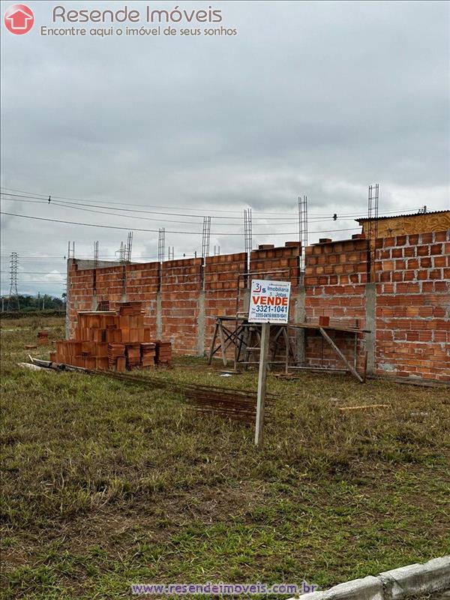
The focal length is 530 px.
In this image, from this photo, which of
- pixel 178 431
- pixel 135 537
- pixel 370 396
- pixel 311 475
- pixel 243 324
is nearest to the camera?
pixel 135 537

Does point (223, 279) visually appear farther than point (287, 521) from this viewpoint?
Yes

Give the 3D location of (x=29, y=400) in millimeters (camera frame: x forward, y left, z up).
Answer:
(8102, 2986, -1542)

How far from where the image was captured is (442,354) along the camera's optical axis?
30.0 feet

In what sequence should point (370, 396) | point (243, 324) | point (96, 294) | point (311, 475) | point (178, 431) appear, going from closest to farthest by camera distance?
point (311, 475) < point (178, 431) < point (370, 396) < point (243, 324) < point (96, 294)

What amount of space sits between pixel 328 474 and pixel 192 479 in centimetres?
124

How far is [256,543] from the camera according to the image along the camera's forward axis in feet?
12.2

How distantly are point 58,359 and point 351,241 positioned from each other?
713 centimetres

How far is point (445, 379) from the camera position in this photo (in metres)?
9.11

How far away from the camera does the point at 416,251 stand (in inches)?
376

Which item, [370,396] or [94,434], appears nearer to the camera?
[94,434]

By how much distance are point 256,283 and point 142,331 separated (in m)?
6.85

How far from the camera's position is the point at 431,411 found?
6984 millimetres

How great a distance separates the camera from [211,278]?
1379 centimetres

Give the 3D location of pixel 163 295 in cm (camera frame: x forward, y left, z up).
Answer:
(1538, 180, 14)

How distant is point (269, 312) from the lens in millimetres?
5699

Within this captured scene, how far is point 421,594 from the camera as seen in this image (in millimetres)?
3158

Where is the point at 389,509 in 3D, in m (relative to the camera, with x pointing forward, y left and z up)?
(4.17, -1.30, -1.65)

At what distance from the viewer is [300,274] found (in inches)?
455

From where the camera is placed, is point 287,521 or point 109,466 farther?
point 109,466

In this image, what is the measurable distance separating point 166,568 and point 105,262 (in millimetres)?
22729

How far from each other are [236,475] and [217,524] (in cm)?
87

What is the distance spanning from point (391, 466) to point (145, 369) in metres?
7.30
